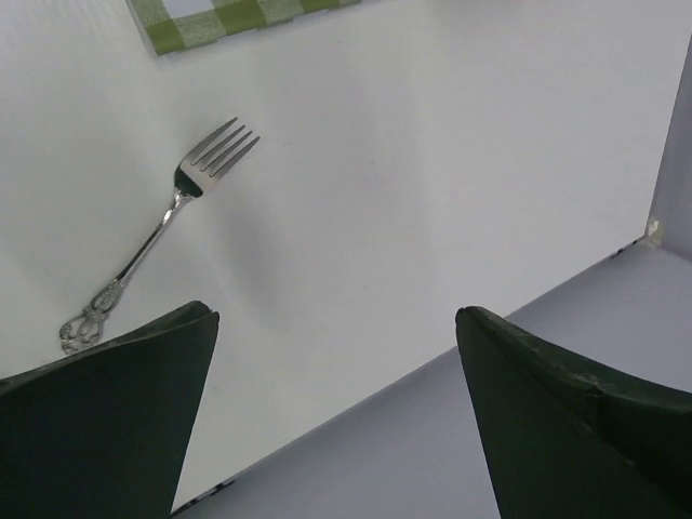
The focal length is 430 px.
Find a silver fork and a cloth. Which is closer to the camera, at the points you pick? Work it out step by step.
Silver fork: at (208, 162), depth: about 27.7 cm
Cloth: at (176, 24), depth: about 22.4 cm
Comparison: 22.4 < 27.7
Answer: cloth
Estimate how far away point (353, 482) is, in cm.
45.3
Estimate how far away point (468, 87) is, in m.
0.34
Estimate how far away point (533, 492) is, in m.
0.09
